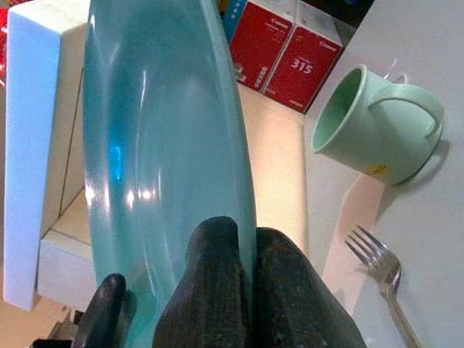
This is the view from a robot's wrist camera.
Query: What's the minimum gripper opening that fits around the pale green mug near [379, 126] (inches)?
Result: approximately 2.9 inches
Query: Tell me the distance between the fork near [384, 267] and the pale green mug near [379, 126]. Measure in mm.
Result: approximately 109 millimetres
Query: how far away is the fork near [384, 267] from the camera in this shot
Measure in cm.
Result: approximately 28.7 centimetres
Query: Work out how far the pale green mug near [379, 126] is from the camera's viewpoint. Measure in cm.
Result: approximately 29.0 centimetres
